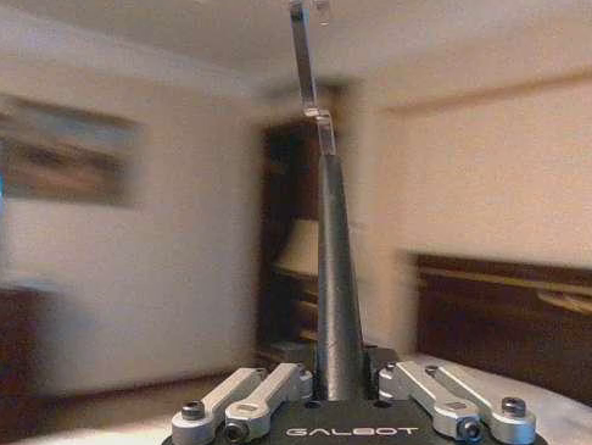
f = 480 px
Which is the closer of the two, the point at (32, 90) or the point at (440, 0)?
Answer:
The point at (440, 0).
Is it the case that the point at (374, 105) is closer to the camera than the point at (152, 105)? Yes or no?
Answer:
Yes.
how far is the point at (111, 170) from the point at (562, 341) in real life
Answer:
2.86 meters.
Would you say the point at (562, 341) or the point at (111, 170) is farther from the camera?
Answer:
The point at (111, 170).
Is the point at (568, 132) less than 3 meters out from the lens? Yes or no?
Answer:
Yes.
